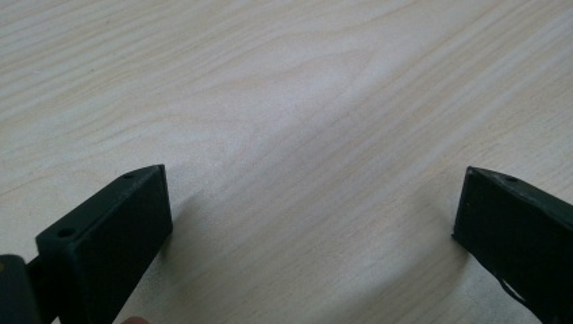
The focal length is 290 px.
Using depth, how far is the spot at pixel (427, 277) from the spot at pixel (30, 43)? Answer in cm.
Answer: 18.8
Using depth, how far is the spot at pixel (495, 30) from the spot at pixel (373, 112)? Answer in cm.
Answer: 7.1
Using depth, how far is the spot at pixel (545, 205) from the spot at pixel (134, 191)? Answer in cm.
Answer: 9.2
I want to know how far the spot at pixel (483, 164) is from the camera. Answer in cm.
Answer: 10.6
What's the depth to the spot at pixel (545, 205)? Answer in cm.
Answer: 6.2
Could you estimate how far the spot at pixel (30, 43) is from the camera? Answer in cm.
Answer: 13.1
